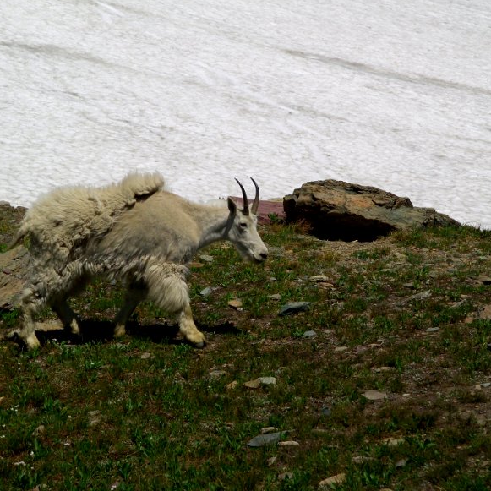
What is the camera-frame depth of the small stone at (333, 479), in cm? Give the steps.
Edges: (318, 486), (346, 476)
Real span parallel to the image plane ≈ 26.5 cm
Span in pixels = √((346 − 318)² + (486 − 476)²) = 30 px
Focal length ≈ 770 px
Distance from the camera = focal length × real span / span in pixels = 770 × 26.5 / 30 = 680.2 cm
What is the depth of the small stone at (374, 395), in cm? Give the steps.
Edges: (362, 395), (387, 395)
Real span parallel to the image plane ≈ 28.7 cm
Span in pixels = 387 − 362 = 25 px
Distance from the camera = focal length × real span / span in pixels = 770 × 28.7 / 25 = 884.0 cm
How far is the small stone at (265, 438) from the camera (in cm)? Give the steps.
Edges: (247, 442), (283, 435)
Real span parallel to the image plane ≈ 38.3 cm
Span in pixels = √((283 − 247)² + (442 − 435)²) = 37 px
Distance from the camera = focal length × real span / span in pixels = 770 × 38.3 / 37 = 797.1 cm
